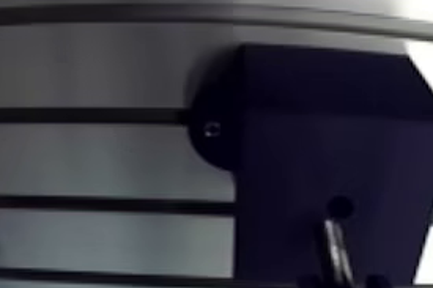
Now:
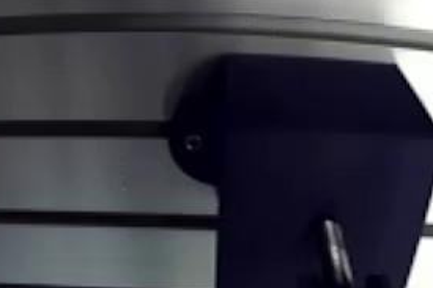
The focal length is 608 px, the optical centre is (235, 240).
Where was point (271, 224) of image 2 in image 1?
[288, 205]
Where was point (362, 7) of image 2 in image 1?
[374, 0]
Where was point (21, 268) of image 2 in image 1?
[40, 253]
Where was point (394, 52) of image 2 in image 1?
[406, 44]
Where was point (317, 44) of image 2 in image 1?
[331, 35]
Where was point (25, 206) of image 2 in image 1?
[46, 192]
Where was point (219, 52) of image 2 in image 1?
[237, 42]
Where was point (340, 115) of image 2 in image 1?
[355, 101]
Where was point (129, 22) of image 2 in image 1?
[151, 13]
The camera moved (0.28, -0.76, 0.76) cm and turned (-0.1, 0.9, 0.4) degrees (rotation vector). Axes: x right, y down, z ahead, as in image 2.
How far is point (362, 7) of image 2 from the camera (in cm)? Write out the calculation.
In image 1: (374, 0)
Lens distortion: too large to triangulate
Depth ≈ 23.0 cm
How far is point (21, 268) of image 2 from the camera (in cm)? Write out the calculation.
In image 1: (40, 253)
Lens distortion: too large to triangulate
Depth ≈ 31.2 cm
